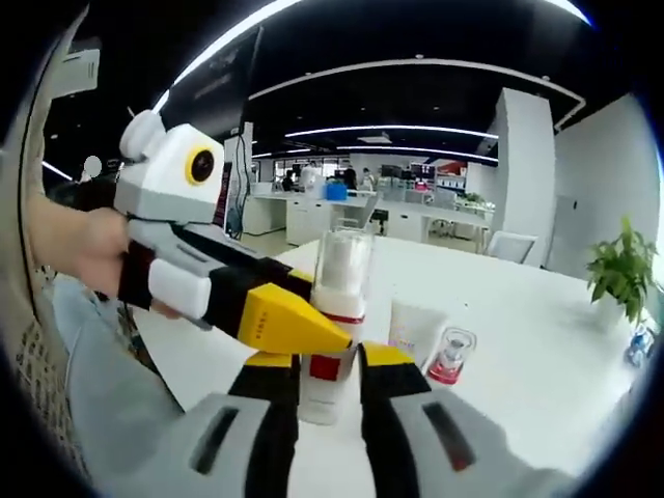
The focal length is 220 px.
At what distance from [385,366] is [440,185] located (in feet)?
19.24

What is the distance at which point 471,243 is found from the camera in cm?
371.4

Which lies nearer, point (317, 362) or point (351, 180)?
point (317, 362)

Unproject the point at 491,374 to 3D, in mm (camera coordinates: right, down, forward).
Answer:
(306, 241, 276)

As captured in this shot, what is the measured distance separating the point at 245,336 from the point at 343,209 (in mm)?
2981

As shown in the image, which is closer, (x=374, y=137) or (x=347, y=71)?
(x=347, y=71)

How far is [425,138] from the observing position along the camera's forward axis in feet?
15.40

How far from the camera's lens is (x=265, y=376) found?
2.98 inches

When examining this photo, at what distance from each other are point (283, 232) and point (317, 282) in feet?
13.20

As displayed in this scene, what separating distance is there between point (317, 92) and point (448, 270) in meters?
3.68

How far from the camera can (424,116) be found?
3.44 meters

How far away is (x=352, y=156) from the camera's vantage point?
18.223 ft

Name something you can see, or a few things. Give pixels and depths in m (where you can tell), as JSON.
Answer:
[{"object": "white table", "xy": [540, 342]}, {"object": "white pump bottle", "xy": [340, 295], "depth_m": 0.099}, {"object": "tube", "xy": [412, 327], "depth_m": 0.201}]

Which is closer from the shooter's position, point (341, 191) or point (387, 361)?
point (387, 361)

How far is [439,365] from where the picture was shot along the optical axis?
0.601 ft

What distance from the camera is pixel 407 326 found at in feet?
0.67

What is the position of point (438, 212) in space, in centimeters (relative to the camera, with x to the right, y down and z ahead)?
(146.9, -48.2, 268.9)

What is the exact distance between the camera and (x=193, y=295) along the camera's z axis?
0.08 m
